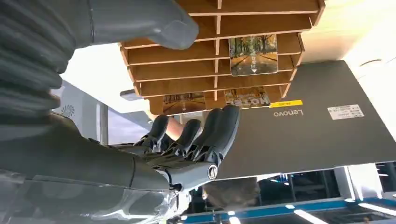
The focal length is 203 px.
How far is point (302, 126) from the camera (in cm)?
39.9
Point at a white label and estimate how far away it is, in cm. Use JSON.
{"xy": [346, 111], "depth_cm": 40.9}
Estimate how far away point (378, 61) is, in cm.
51.3
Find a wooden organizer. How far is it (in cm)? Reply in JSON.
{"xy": [187, 70], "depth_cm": 24.3}
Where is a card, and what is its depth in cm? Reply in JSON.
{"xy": [247, 98], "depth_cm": 25.7}
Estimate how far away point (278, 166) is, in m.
0.365
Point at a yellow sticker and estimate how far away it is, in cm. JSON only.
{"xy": [285, 103], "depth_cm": 42.6}
